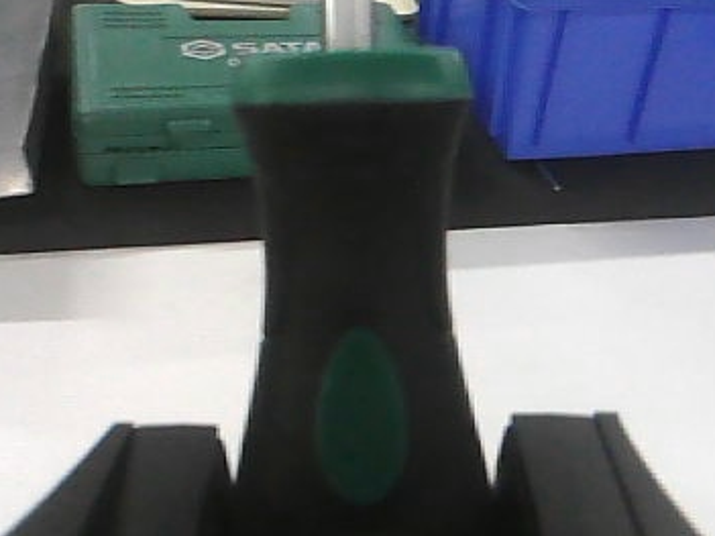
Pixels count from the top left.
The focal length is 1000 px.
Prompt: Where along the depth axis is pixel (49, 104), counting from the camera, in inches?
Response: It's 37 inches away.

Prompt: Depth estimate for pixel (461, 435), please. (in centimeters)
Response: 10 centimeters or so.

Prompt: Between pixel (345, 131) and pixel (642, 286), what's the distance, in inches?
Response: That's roughly 32 inches.

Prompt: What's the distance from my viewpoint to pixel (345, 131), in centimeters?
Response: 10 centimeters or so.

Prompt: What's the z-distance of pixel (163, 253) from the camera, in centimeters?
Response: Pixel (163, 253) sits about 86 centimeters away.

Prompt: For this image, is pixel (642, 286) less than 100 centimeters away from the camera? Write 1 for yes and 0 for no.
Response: 1

